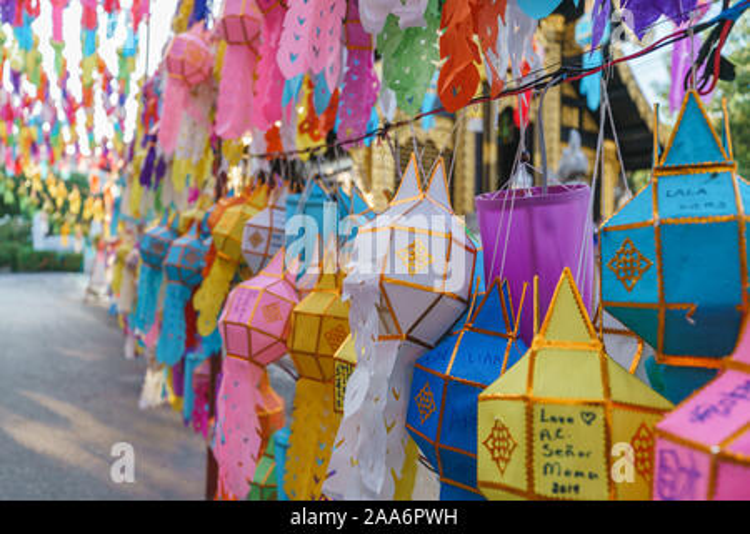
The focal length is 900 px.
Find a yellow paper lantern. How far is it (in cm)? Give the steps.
Position in the image: (567, 418)
Opposite edges: (557, 498), (569, 269)
Apparent size = sqrt((569 - 557)^2 + (498 - 269)^2) = 229 px
Physical size ≈ 29.8 cm
Depth = focal length * physical size / apparent size = 900 * 29.8 / 229 = 117.1 cm
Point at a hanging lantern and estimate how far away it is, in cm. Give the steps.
Position in the image: (395, 329)
Opposite edges: (359, 496), (439, 162)
Apparent size = sqrt((439 - 359)^2 + (496 - 162)^2) = 343 px
Physical size ≈ 57.2 cm
Depth = focal length * physical size / apparent size = 900 * 57.2 / 343 = 150.1 cm
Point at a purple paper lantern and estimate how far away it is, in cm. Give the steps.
Position in the image: (537, 241)
Opposite edges: (527, 189), (530, 342)
Apparent size = sqrt((530 - 527)^2 + (342 - 189)^2) = 153 px
Physical size ≈ 24.6 cm
Depth = focal length * physical size / apparent size = 900 * 24.6 / 153 = 144.7 cm
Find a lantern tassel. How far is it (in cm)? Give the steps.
Position in the image: (147, 296)
Opposite edges: (142, 331), (150, 267)
Apparent size = sqrt((150 - 142)^2 + (331 - 267)^2) = 64 px
Physical size ≈ 24.4 cm
Depth = focal length * physical size / apparent size = 900 * 24.4 / 64 = 343.1 cm
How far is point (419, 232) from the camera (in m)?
1.476
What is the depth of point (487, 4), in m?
1.447
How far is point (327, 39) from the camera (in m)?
1.706
